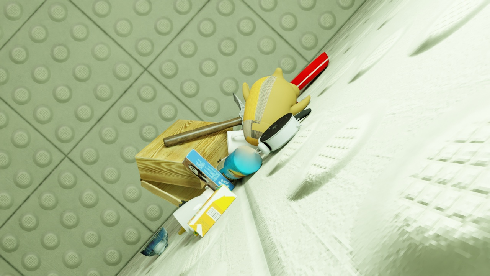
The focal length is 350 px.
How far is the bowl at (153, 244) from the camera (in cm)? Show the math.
Opposite edges: (165, 229), (143, 255)
Actual size parallel to the image plane: about 11.9 cm
Apparent size = sqrt((165 - 143)^2 + (255 - 229)^2) = 34 px
Distance from the camera = focal length * actual size / apparent size = 350 * 11.9 / 34 = 122.5 cm
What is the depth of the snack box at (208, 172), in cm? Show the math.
Opposite edges: (188, 152), (230, 190)
Actual size parallel to the image plane: about 15.6 cm
Apparent size = sqrt((230 - 188)^2 + (190 - 152)^2) = 57 px
Distance from the camera = focal length * actual size / apparent size = 350 * 15.6 / 57 = 95.8 cm
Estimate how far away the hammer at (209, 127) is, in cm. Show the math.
Opposite edges: (165, 146), (239, 99)
Actual size parallel to the image plane: about 29.7 cm
Apparent size = sqrt((239 - 165)^2 + (146 - 99)^2) = 88 px
Distance from the camera = focal length * actual size / apparent size = 350 * 29.7 / 88 = 118.1 cm
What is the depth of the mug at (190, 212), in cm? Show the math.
Opposite edges: (200, 195), (184, 231)
Actual size parallel to the image plane: about 9.9 cm
Apparent size = sqrt((200 - 184)^2 + (231 - 195)^2) = 39 px
Distance from the camera = focal length * actual size / apparent size = 350 * 9.9 / 39 = 88.8 cm
